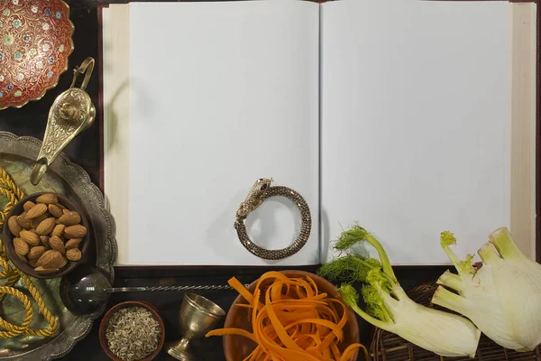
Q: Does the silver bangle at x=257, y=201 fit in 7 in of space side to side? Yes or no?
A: yes
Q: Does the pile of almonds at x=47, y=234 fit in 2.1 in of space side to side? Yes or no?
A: no
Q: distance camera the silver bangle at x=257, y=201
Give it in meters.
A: roughly 0.639 m
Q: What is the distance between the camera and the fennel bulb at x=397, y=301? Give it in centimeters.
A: roughly 61.0 cm
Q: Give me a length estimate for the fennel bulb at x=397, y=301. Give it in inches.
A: roughly 7.1 in
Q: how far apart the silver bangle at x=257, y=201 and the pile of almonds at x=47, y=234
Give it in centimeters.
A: roughly 22.1 cm
